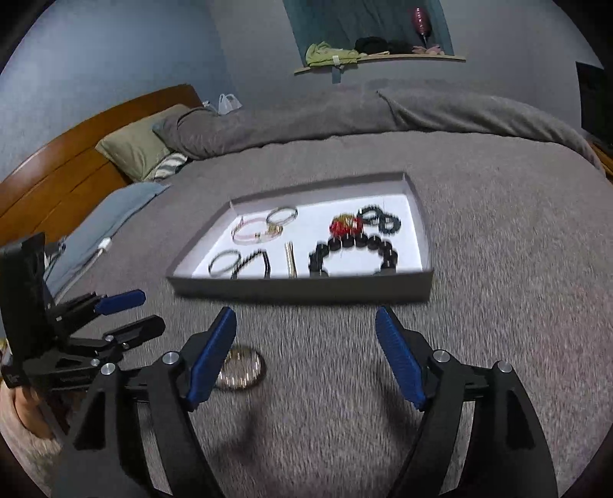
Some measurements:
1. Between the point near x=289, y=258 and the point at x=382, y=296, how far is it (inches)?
4.8
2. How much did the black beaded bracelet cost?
Can't tell from the photo.
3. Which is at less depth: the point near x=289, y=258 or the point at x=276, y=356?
point at x=276, y=356
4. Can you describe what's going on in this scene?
A gripper with blue-padded fingers is positioned over a bed with a gray cover, where a shallow white-and-gray tray holds bracelets and other small accessories. Another ring-shaped item lies on the bed outside the tray. Pillows and a wooden headboard are on the left, and a window ledge with some items on it is in the background.
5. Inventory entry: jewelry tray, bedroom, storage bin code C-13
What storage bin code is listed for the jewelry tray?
C-13
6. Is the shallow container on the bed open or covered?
It is open, with its contents in plain view.
